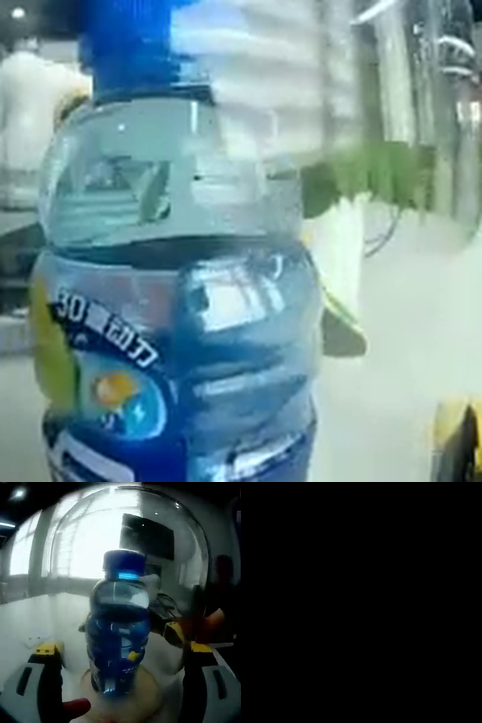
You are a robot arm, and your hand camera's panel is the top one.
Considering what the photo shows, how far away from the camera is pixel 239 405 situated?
0.10 meters

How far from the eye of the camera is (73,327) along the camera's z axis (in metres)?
0.10

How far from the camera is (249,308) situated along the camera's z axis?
0.329 ft

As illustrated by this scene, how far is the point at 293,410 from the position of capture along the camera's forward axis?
0.11 m

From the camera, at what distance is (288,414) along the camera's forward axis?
0.367 feet

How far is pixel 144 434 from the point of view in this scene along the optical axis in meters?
0.10

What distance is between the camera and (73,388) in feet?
0.32

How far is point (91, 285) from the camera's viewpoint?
0.10 metres

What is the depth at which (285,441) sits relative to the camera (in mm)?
112
